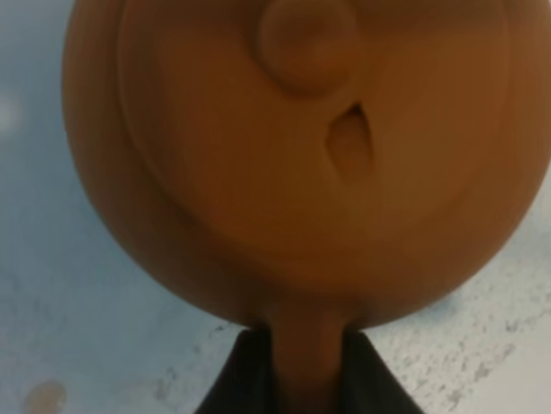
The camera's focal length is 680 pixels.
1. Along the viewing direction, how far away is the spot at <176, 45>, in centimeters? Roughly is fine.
10cm
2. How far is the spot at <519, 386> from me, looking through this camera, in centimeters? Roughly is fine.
19cm
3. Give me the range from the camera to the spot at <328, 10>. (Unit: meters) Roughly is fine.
0.10m
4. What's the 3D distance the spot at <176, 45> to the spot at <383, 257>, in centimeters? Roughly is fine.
4cm
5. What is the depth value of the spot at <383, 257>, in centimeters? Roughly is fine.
10cm
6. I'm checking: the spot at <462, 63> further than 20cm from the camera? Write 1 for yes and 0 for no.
0
